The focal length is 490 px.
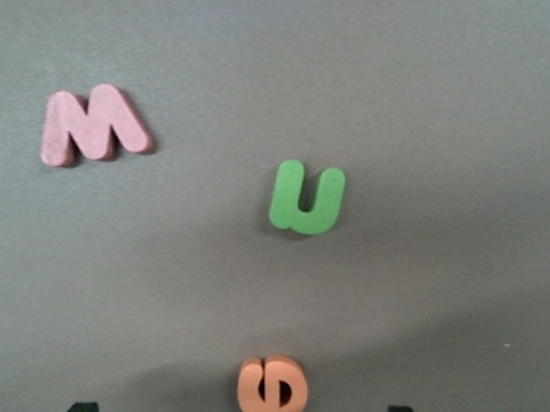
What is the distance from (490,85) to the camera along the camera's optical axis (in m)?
0.18

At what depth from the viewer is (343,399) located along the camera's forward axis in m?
0.18

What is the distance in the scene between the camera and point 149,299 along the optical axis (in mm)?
178

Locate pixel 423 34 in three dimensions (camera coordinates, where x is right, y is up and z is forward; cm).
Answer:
(5.2, 6.0, 17.5)

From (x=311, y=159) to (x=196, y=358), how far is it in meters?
0.09

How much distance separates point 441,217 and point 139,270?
11.2 centimetres

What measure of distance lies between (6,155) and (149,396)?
0.331 ft

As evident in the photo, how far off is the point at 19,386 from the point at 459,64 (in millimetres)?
198

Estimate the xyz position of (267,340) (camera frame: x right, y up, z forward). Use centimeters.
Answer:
(-0.3, -5.0, 18.0)

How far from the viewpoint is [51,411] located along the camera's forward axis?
0.18 metres

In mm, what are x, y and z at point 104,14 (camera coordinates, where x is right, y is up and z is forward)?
(-58, 65, 172)

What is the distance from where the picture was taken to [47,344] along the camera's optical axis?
0.18 m

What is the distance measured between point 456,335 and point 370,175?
2.74 inches

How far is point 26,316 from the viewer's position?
0.18m

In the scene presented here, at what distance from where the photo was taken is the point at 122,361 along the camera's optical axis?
0.18 meters

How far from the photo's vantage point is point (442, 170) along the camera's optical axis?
17.9 centimetres

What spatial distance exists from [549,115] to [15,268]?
200mm

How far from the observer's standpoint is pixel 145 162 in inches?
6.89
